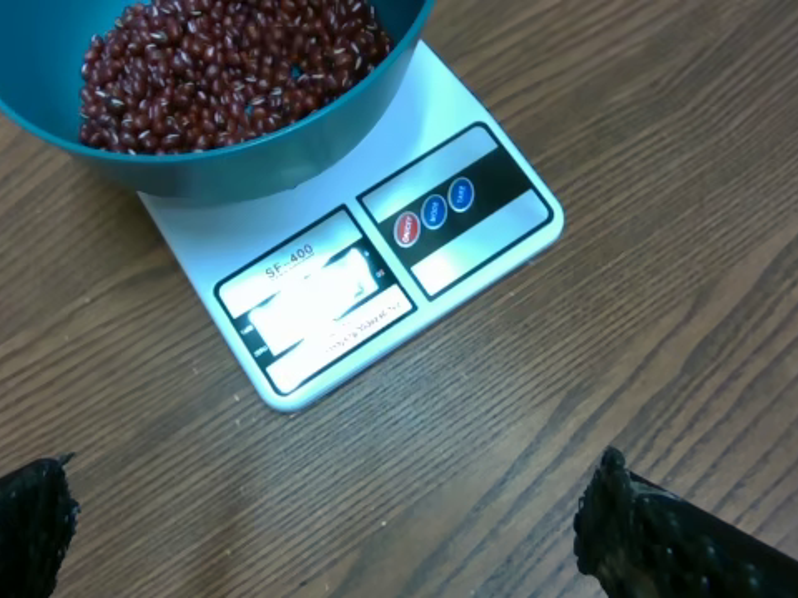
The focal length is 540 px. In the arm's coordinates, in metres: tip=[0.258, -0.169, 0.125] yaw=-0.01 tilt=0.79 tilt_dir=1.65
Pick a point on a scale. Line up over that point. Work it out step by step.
Scale: pixel (331, 264)
Spot straight below the gripper: (360, 489)
Gap right in the image ≈ -0.011 m
Gap up in the image ≈ 0.090 m
Image right, in the arm's axes = (cos(yaw), sin(yaw)) = (cos(-0.01), sin(-0.01)) = (1.000, -0.010)
Image up, in the arm's axes = (-sin(yaw), cos(yaw)) = (0.010, 1.000)
Move = gap right * image right + gap up * image up = -0.011 * (1.000, -0.010) + 0.090 * (0.010, 1.000) = (-0.010, 0.090) m
New position = tip + move = (0.258, -0.169) + (-0.010, 0.090) = (0.248, -0.079) m
Length of the move = sqrt((-0.010)^2 + 0.090^2) = 0.091 m
Lined up to begin with (within 0.02 m)? 0.091 >= 0.02, so no
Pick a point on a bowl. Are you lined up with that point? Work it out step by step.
Bowl: pixel (22, 35)
Spot straight below the gripper: (360, 489)
Gap right in the image ≈ -0.122 m
Gap up in the image ≈ 0.158 m
Image right, in the arm's axes = (cos(yaw), sin(yaw)) = (cos(-0.01), sin(-0.01)) = (1.000, -0.010)
Image up, in the arm's axes = (-sin(yaw), cos(yaw)) = (0.010, 1.000)
Move = gap right * image right + gap up * image up = -0.122 * (1.000, -0.010) + 0.158 * (0.010, 1.000) = (-0.120, 0.159) m
New position = tip + move = (0.258, -0.169) + (-0.120, 0.159) = (0.138, -0.010) m
Length of the move = sqrt((-0.120)^2 + 0.159^2) = 0.199 m
Lined up (within 0.02 m)? 0.199 >= 0.02, so no
